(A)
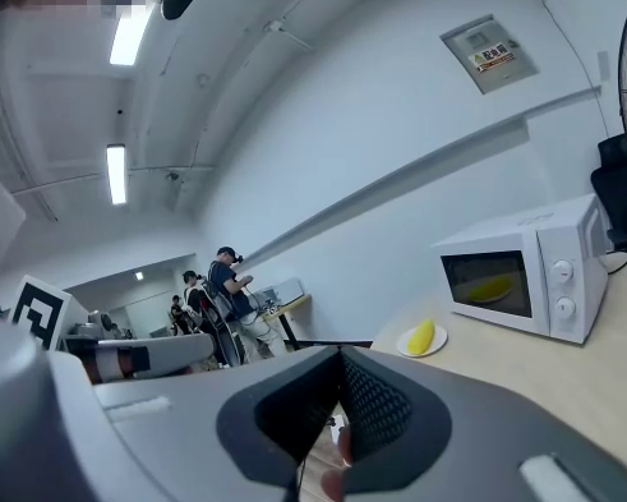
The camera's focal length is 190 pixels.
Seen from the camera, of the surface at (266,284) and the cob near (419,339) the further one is the surface at (266,284).
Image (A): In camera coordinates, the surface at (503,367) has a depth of 9.5 in.
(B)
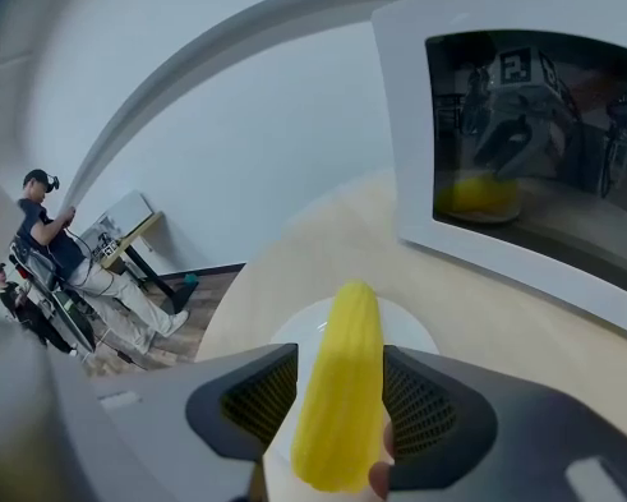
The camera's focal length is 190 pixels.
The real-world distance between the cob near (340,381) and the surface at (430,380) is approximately 2.7 in.
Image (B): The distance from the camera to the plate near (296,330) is 7.4 in.
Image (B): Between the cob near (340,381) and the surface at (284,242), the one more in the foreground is the cob near (340,381).
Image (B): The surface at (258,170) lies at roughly 42.1 in from the camera.
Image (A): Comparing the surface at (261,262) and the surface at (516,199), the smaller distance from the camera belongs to the surface at (516,199).
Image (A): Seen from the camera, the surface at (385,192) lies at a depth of 56.0 in.
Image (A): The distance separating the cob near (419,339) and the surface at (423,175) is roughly 47.1 in.
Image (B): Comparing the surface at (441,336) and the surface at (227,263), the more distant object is the surface at (227,263).
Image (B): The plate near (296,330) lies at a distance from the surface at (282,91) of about 41.0 in.
